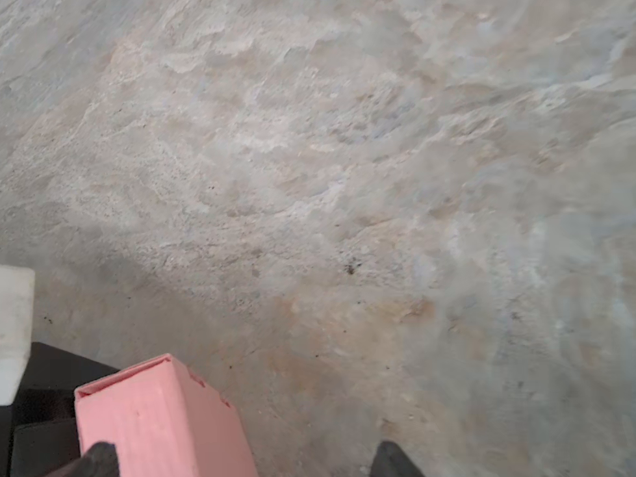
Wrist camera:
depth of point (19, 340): 11.3 cm
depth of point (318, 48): 35.6 cm
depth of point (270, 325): 27.0 cm
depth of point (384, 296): 27.2 cm
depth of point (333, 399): 25.1 cm
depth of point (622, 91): 31.2 cm
